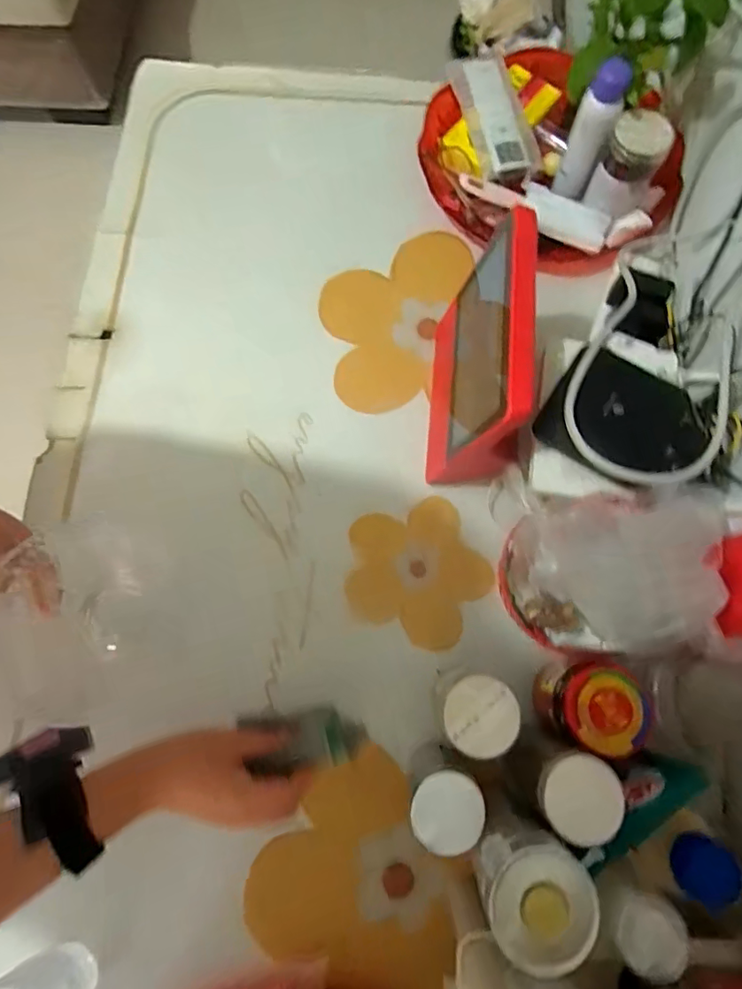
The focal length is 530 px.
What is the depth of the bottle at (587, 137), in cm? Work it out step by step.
Endpoints: (622, 58), (558, 195)
Physical span ≈ 17.4 cm
Span in the image = √((622 - 558)² + (195 - 58)²) = 151 px
Distance from the camera = focal length × physical span / span in the image = 530 × 17.4 / 151 = 61.1 cm
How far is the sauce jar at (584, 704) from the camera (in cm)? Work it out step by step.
Endpoints: (534, 710), (650, 710)
Physical span ≈ 10.6 cm
Span in the image = 650 - 534 = 116 px
Distance from the camera = focal length × physical span / span in the image = 530 × 10.6 / 116 = 48.4 cm
